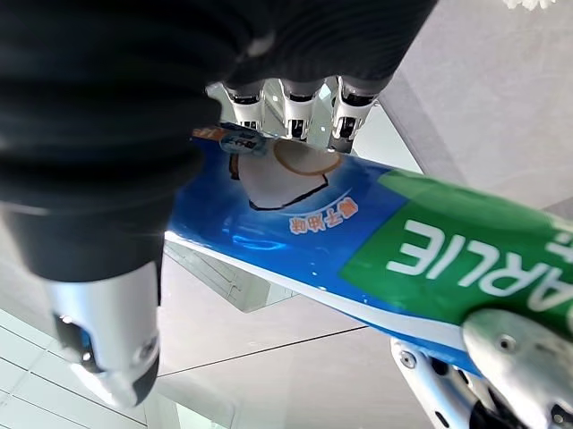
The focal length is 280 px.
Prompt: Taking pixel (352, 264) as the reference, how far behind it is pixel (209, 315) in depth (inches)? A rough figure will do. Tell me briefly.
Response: About 27 inches further away.

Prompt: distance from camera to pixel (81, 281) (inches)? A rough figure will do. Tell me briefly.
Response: Roughly 3 inches from the viewpoint.

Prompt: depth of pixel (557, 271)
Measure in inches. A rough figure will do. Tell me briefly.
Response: The camera is 3 inches from pixel (557, 271).

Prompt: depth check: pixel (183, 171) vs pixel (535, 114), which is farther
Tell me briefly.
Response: Farther: pixel (535, 114)

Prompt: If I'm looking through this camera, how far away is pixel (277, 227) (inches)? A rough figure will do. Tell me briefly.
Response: Somewhere near 4 inches.

